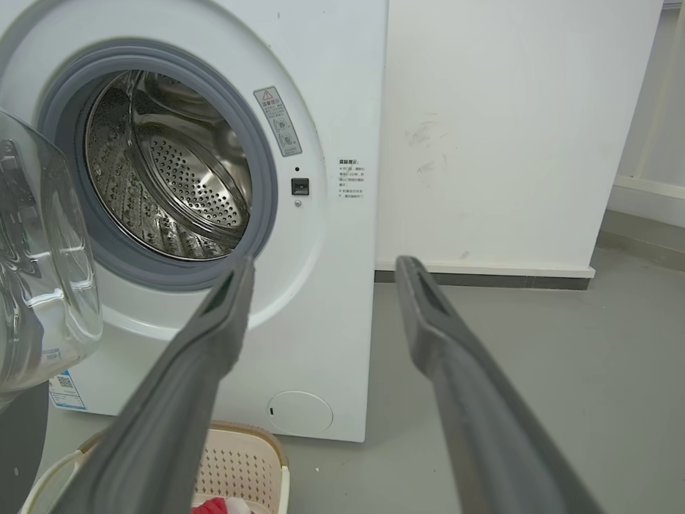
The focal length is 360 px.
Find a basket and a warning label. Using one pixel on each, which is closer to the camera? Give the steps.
Basket: at (244, 463), depth ~ 54.1 cm
Warning label: at (267, 94), depth ~ 42.2 cm
Comparison: 42.2 < 54.1
Answer: warning label
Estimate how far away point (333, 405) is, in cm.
60.0
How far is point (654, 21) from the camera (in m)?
0.800
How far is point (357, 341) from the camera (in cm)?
53.5
